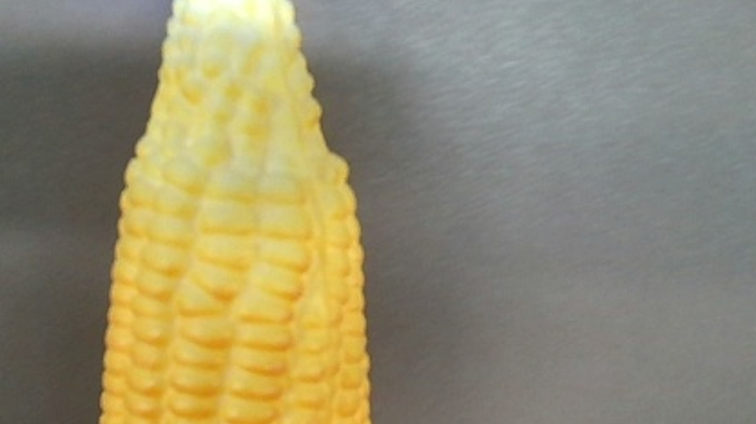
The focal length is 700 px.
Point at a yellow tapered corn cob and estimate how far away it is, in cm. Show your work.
Position in the image: (236, 401)
Opposite edges: (107, 334), (363, 334)
Size in pixels = 363 - 107 = 256 px
Actual size ≈ 3.9 cm
Depth = focal length * actual size / size in pixels = 700 * 3.9 / 256 = 10.7 cm
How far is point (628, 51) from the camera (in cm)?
12.4
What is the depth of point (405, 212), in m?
0.132
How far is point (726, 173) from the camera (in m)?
0.130
